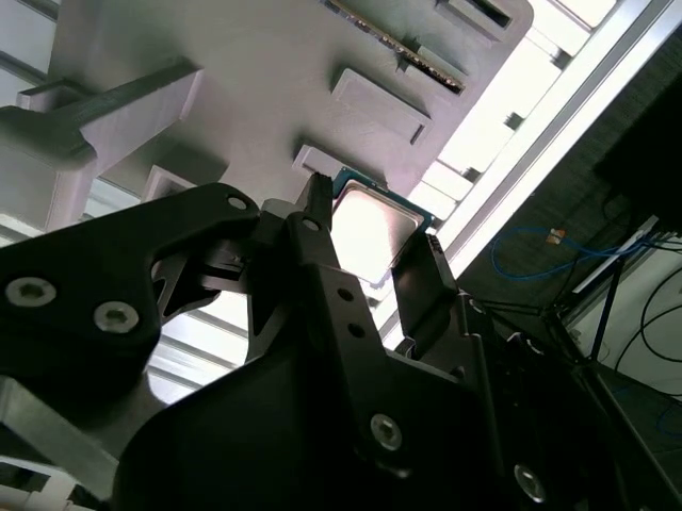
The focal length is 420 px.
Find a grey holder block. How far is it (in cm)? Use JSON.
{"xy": [354, 89], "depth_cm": 22.9}
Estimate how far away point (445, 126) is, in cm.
24.8
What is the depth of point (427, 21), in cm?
22.0
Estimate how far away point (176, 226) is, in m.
0.09
